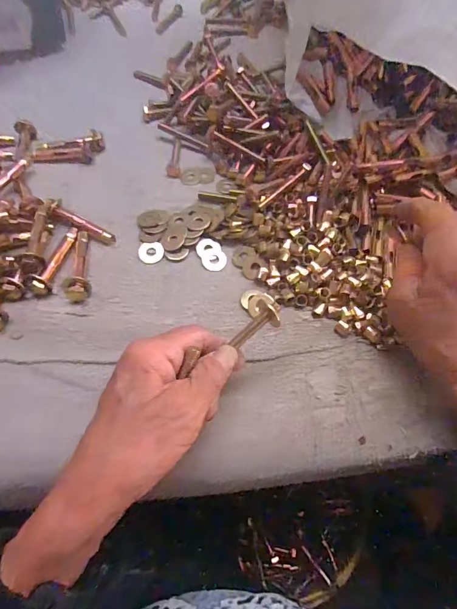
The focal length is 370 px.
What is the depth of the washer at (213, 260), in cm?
31.5
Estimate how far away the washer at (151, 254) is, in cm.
31.4
